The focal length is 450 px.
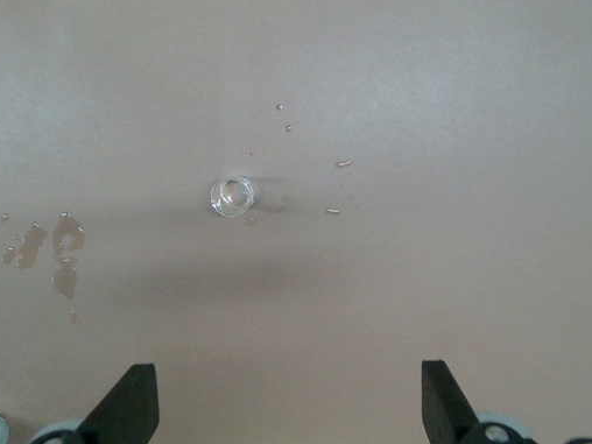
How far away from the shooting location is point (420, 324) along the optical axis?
0.649 meters

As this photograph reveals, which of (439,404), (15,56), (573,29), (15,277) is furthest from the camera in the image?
(15,277)

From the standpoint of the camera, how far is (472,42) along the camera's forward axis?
57.6 cm

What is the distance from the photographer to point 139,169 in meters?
0.633

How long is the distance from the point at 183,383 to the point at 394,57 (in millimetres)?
557

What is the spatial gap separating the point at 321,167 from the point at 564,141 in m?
0.335

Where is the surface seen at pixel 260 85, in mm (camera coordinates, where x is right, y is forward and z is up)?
(-47, 603, 184)

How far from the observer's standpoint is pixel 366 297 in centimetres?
64.7

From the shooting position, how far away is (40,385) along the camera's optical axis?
27.55 inches

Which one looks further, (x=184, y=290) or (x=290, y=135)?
(x=184, y=290)

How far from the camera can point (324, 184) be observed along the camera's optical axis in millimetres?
622

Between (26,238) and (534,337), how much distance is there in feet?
2.444

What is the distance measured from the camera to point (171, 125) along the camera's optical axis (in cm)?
62.0

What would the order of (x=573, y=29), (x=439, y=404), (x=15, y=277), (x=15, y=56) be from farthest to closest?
(x=15, y=277) > (x=15, y=56) > (x=573, y=29) > (x=439, y=404)

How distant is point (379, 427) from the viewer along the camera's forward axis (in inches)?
26.84

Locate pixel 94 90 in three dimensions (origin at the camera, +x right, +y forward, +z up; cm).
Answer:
(-27.2, 61.7, 17.9)

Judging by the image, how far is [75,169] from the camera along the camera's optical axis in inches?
25.14

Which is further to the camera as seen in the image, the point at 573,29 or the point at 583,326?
the point at 583,326

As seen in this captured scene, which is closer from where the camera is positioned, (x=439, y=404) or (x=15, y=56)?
(x=439, y=404)

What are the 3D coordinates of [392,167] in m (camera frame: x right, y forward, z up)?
(0.132, 0.612, 0.076)

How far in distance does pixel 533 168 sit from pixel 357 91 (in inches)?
10.42

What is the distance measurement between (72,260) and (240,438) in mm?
363
